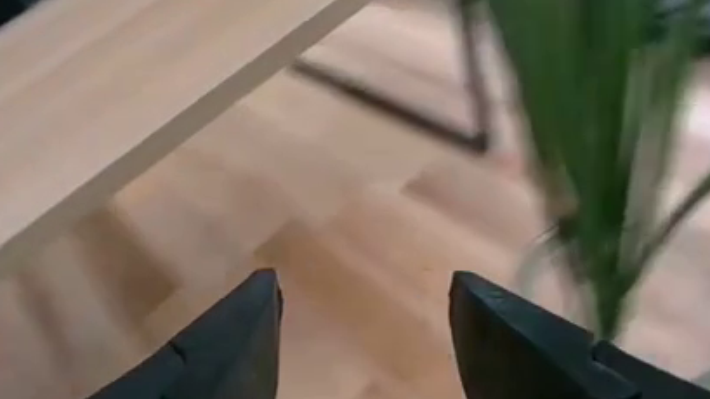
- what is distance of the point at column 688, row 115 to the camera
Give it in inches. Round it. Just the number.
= 13
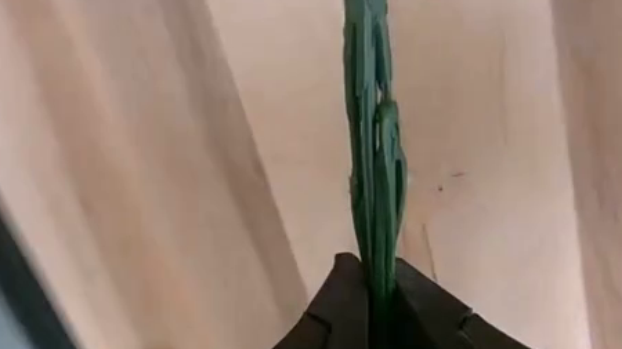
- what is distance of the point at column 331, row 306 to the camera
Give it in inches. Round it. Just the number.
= 3
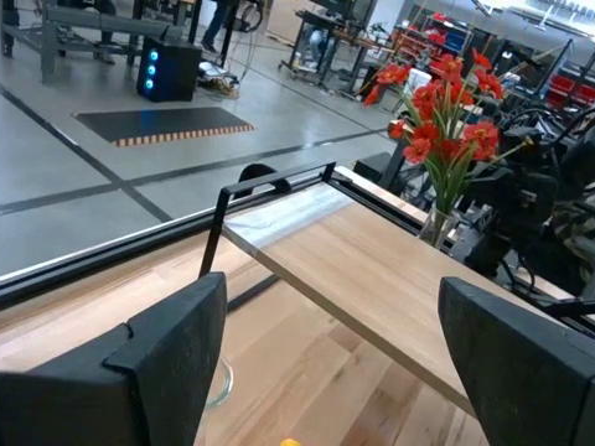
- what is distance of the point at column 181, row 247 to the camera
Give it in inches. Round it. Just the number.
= 22
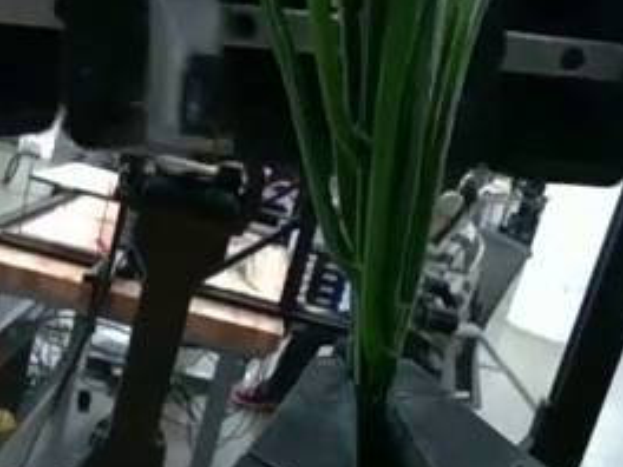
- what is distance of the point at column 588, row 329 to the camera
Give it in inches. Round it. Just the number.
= 23
